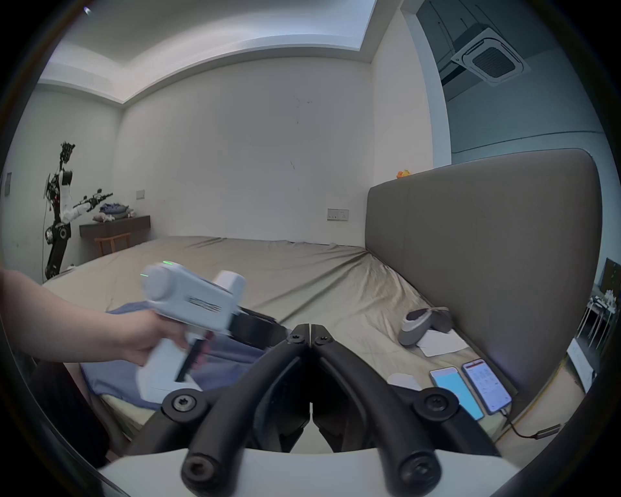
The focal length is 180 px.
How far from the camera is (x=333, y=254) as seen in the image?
120.6 cm

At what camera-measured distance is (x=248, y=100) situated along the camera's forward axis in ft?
4.09

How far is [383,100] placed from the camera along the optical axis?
1040 millimetres

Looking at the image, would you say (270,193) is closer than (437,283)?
No

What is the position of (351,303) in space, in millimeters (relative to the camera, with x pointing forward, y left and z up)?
(601, -138, -185)

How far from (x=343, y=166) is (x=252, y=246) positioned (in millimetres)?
966

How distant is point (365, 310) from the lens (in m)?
0.55

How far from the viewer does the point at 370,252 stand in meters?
1.30

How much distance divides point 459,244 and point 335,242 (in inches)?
45.08

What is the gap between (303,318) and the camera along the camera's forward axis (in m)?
0.51

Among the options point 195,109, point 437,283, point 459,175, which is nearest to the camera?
point 459,175

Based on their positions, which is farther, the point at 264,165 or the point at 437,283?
the point at 264,165

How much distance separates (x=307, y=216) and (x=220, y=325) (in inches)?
52.90

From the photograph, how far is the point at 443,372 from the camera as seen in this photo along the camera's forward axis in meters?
0.27

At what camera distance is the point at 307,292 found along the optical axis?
66.1 cm

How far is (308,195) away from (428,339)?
1.31m

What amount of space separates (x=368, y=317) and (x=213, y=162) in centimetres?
167.8

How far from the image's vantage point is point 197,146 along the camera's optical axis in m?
1.34

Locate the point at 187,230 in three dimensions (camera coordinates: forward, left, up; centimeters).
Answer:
(153.5, 120.6, 17.6)

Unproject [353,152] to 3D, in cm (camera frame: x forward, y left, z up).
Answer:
(136.4, -35.7, 80.1)

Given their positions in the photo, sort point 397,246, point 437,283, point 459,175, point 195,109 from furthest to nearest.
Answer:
point 195,109, point 397,246, point 437,283, point 459,175

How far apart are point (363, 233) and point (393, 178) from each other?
0.58 m
